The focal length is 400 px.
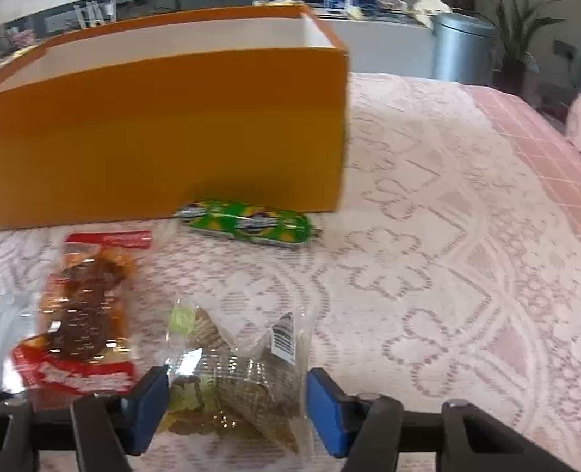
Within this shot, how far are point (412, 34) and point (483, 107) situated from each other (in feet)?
4.116

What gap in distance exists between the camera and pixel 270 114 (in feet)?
0.776

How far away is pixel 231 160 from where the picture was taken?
0.837 feet

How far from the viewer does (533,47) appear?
174.3 cm

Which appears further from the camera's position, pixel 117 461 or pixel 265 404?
pixel 265 404

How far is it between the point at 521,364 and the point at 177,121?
24.4 cm

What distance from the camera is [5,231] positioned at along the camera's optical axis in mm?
277

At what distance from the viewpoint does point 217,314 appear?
0.217m

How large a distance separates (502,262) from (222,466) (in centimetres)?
21.9

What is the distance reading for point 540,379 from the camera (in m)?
0.184

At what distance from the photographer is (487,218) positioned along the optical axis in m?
0.292

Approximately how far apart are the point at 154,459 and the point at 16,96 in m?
0.230

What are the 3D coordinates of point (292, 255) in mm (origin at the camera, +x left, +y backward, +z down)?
(-2, -255, 12)

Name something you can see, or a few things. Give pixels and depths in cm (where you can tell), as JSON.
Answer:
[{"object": "orange box", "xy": [147, 142], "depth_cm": 24.1}, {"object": "clear crinkly packet", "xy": [245, 377]}]

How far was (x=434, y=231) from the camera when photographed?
0.277m

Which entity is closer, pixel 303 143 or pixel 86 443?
pixel 86 443

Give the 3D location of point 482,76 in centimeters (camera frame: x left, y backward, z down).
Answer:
(-77.9, -142.4, -64.9)
